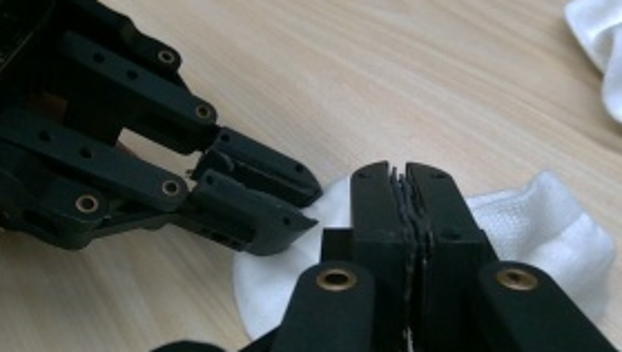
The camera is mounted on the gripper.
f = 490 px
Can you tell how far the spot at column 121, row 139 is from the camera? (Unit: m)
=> About 0.223m from the camera.
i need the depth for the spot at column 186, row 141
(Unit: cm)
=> Looks like 16.3cm.
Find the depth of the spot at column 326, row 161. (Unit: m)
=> 0.196m.
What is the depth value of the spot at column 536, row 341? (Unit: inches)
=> Looks like 2.1in.
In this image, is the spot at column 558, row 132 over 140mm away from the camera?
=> yes
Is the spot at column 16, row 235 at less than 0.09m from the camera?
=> no
